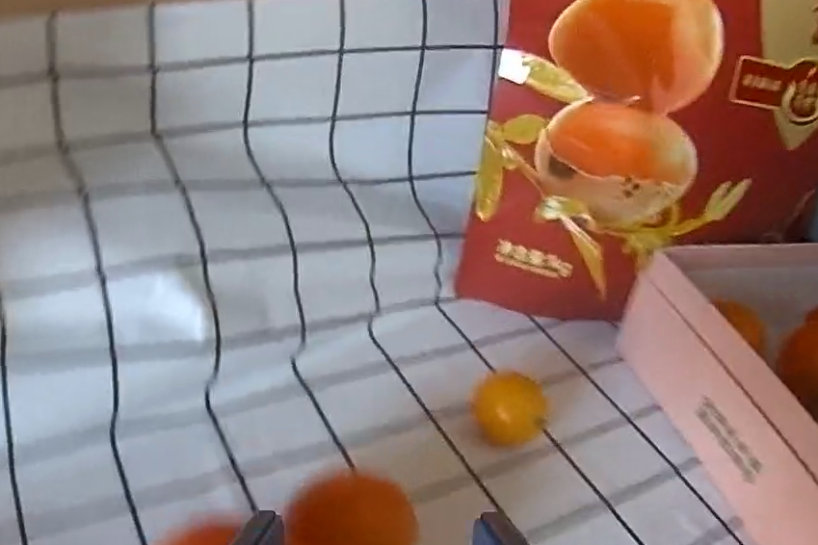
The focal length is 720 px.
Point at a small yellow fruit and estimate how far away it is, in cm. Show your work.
Location: (509, 408)
Edges: (469, 409), (548, 409)
Apparent size = 548 - 469 = 79 px
Real size ≈ 3.6 cm
Depth = focal length × real size / apparent size = 720 × 3.6 / 79 = 32.8 cm
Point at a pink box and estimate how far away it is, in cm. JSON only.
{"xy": [759, 452], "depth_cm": 29.0}
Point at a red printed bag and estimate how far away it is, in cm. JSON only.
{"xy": [692, 9], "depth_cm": 29.5}
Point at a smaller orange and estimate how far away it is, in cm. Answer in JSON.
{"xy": [359, 529], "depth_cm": 24.0}
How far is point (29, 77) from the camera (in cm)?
28.7
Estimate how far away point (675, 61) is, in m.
0.31
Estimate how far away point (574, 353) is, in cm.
39.0
